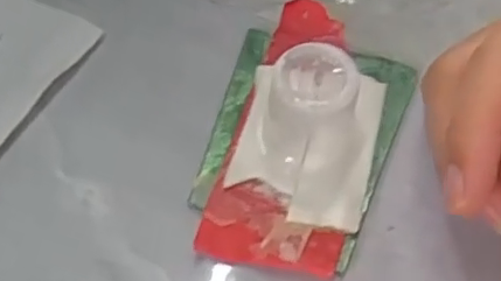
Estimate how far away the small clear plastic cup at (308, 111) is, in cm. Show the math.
Endpoints: (312, 41), (291, 175)
Real size ≈ 4.5 cm
Size in pixels = √((312 - 291)² + (175 - 41)²) = 136 px
Focal length ≈ 650 px
Depth = focal length × real size / size in pixels = 650 × 4.5 / 136 = 21.5 cm
